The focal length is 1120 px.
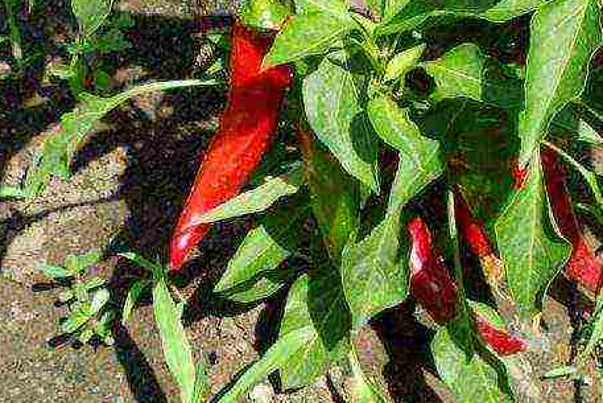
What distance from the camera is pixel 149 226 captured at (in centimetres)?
241

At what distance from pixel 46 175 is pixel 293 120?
44 cm

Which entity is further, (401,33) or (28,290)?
(28,290)

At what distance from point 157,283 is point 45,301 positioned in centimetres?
39

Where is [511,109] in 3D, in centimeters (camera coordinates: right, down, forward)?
(31, -13, 164)

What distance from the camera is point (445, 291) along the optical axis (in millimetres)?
2072

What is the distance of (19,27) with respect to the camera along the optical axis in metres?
2.69

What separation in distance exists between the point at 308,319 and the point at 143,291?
1.35 ft

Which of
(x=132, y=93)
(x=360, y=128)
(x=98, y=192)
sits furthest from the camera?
(x=98, y=192)

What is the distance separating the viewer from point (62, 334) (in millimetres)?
2338

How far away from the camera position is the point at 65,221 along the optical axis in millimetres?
2449

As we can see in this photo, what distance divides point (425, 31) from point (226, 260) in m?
0.70

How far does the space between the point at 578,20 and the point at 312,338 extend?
2.90ft

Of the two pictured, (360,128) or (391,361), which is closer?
(360,128)

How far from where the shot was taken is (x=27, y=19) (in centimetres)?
271

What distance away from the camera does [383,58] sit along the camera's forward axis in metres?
1.72

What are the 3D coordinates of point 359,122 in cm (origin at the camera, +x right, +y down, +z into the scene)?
(9, -12, 166)

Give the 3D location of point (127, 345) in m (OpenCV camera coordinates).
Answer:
(-0.36, 0.30, 2.31)

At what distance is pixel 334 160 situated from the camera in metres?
1.83

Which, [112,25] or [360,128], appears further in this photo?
[112,25]

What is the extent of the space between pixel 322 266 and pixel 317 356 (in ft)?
0.57

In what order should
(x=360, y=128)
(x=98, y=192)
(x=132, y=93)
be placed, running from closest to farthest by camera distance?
(x=360, y=128), (x=132, y=93), (x=98, y=192)

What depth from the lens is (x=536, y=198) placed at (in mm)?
1798
